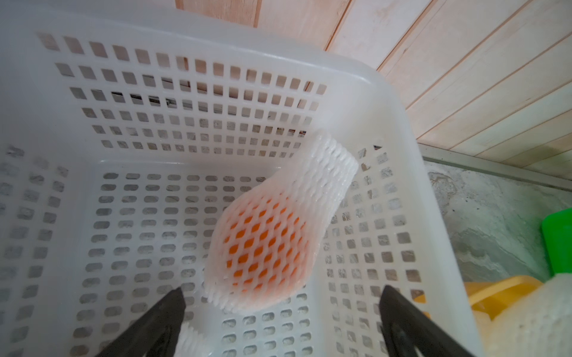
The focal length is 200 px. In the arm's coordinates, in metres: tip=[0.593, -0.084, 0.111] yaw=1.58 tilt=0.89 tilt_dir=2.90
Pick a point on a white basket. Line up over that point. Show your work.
White basket: pixel (110, 214)
Going straight down, the gripper lands at: (267, 290)
Gap right in the image ≈ -0.115 m
Gap up in the image ≈ 0.049 m
Image right, in the arm's axes = (cos(yaw), sin(yaw)) = (cos(1.58), sin(1.58)) = (-0.009, 1.000)
Image up, in the arm's axes = (-sin(yaw), cos(yaw)) = (-1.000, -0.009)
Move = gap right · image right + gap up · image up = -0.115 · (-0.009, 1.000) + 0.049 · (-1.000, -0.009) = (-0.048, -0.115) m
Goal = tip + move = (0.593, -0.084) + (-0.048, -0.115) = (0.545, -0.199) m
Length of the move = √((-0.048)² + (-0.115)²) = 0.125 m
Lined up before the move (within 0.02 m)? 0.125 ≥ 0.02, so no
